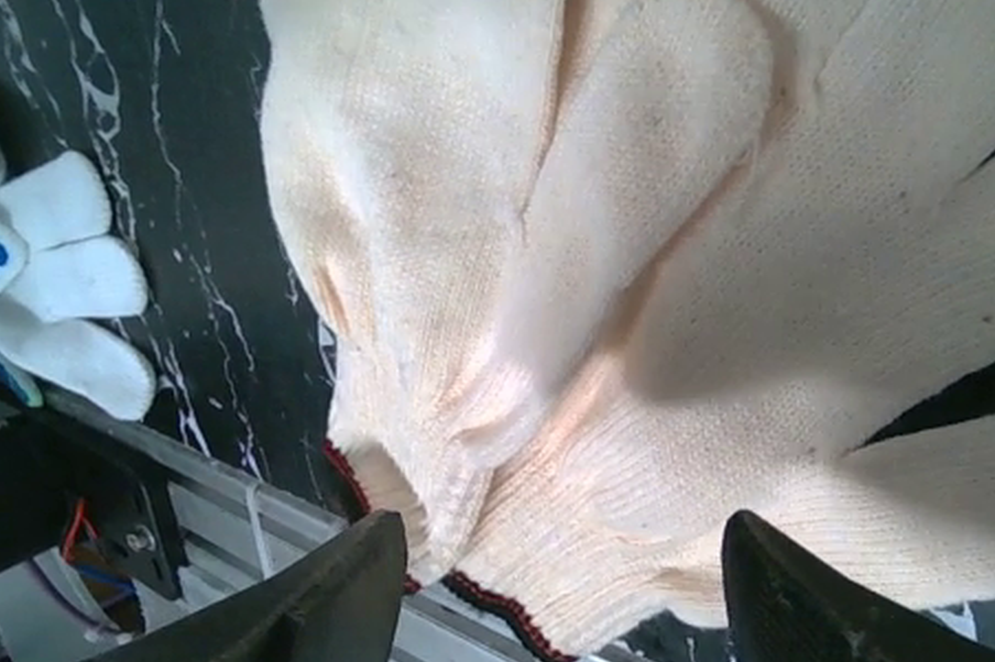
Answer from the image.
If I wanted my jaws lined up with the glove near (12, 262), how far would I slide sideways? 22.8 centimeters to the left
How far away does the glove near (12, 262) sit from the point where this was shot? Roughly 34.6 centimeters
